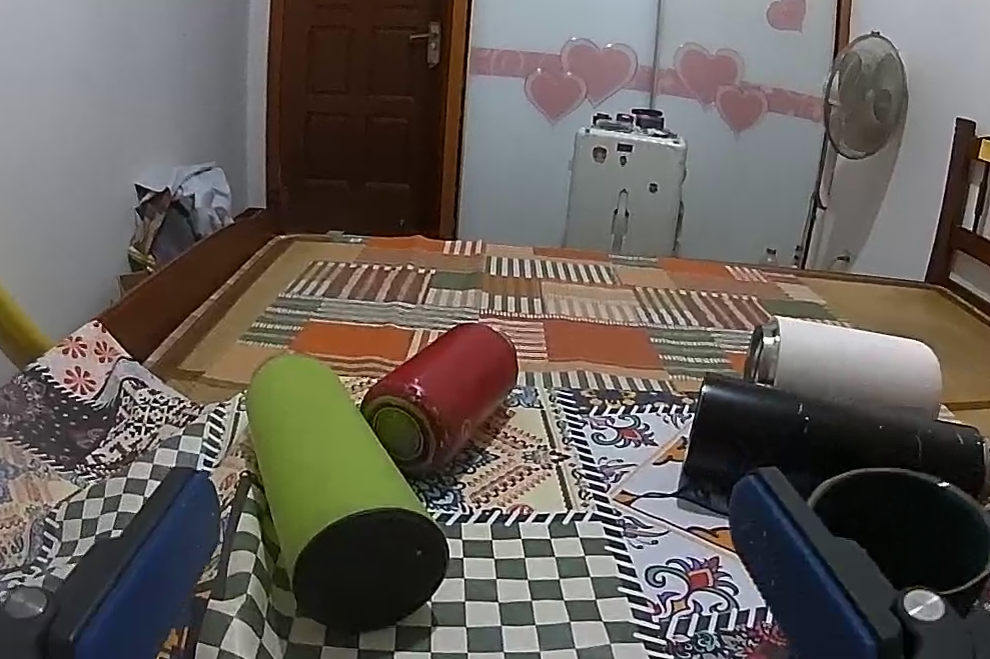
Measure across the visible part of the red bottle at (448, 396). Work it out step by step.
Real size ≈ 5.8 cm
Edges: (416, 353), (477, 434)
Size in the image = √((477 − 416)² + (434 − 353)²) = 101 px
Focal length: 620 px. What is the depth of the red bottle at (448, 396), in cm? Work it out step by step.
Distance = focal length × real size ÷ size in the image = 620 × 5.8 ÷ 101 = 35.6 cm
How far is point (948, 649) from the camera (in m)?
0.051
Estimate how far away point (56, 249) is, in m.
1.313
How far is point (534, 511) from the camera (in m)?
0.310
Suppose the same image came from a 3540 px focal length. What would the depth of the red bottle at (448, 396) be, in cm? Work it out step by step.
Distance = focal length × real size ÷ size in the image = 3540 × 5.8 ÷ 101 = 203.3 cm
